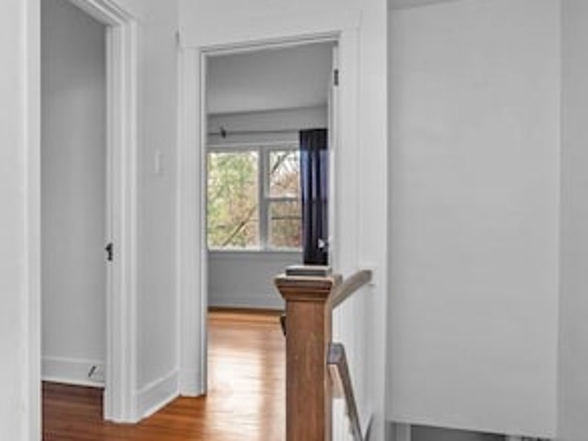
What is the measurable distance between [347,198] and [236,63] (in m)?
2.60

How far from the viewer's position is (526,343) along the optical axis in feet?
12.9

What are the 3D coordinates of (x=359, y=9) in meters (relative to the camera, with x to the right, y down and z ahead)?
(0.32, -1.11, 3.32)

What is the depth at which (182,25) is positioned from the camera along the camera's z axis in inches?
138

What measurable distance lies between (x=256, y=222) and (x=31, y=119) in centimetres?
557

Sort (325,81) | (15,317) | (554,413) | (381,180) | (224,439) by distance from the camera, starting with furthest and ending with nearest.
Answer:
(325,81), (554,413), (381,180), (224,439), (15,317)

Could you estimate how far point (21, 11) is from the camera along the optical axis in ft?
6.73

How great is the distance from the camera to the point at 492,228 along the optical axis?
4025 mm

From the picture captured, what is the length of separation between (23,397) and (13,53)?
1226 millimetres

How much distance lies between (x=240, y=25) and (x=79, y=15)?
101cm

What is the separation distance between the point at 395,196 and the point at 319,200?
297 cm

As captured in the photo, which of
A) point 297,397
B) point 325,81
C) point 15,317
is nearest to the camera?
point 297,397

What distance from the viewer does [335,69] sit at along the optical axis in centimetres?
342

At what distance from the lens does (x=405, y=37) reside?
4.21 meters

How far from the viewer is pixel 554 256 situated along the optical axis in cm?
393

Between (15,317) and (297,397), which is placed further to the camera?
(15,317)

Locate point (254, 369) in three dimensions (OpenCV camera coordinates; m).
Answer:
(-0.30, 1.07, 4.28)

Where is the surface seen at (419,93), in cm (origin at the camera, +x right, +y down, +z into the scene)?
(80, -83, 418)

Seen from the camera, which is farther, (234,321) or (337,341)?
(234,321)

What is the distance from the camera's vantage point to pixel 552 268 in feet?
12.9

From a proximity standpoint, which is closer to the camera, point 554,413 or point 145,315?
point 145,315

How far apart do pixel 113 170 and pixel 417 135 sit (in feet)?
7.07

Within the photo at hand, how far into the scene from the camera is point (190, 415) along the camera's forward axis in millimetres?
3059
